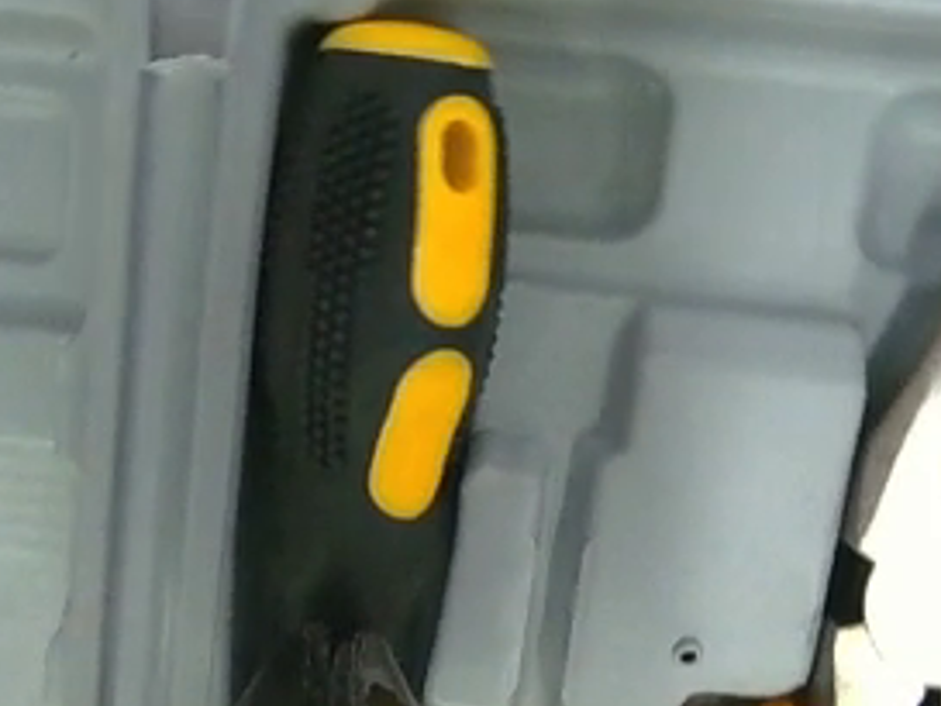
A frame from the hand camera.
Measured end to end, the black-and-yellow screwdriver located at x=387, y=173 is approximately 60 millimeters.
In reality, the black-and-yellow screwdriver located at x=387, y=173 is 22 millimeters wide.
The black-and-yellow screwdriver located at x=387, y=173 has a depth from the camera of 123 millimeters.
